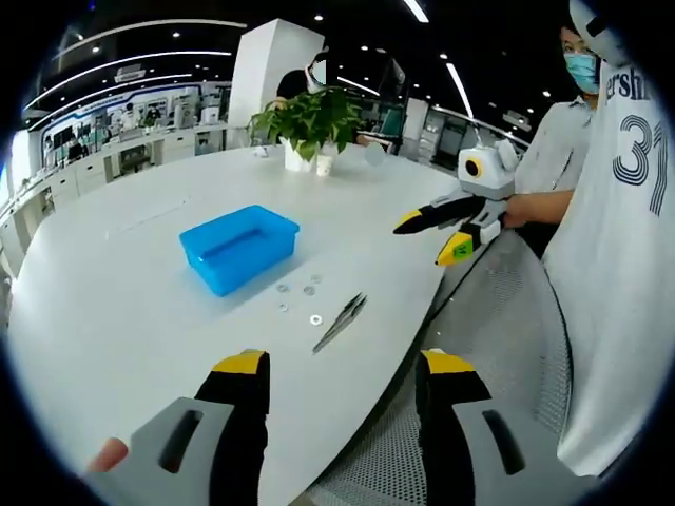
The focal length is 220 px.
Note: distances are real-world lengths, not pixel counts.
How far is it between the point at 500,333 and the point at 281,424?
9.74 inches

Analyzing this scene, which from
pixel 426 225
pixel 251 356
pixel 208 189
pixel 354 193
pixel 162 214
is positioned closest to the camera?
pixel 251 356

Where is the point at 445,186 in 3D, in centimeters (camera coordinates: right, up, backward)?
(61.2, 39.4, -115.2)

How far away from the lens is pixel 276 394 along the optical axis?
183 mm

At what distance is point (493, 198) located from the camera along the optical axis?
0.23 meters

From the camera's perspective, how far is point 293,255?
1.225ft

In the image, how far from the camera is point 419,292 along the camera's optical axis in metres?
0.35

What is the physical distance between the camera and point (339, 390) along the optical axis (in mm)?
199

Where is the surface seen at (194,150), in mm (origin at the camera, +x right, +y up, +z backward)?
(-1725, 1223, -2004)

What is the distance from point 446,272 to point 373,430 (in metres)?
0.33

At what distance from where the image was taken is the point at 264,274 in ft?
1.06

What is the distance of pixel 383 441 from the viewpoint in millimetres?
159

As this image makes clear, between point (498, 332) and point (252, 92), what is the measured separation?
11.507ft

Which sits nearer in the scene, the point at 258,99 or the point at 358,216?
the point at 358,216

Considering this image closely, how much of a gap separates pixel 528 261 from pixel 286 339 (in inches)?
12.75

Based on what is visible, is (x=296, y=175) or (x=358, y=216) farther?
(x=296, y=175)

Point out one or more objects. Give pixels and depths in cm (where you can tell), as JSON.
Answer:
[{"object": "person", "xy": [565, 137]}, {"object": "tweezers", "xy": [341, 320], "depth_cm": 27.9}]

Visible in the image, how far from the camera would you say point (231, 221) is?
0.36 meters
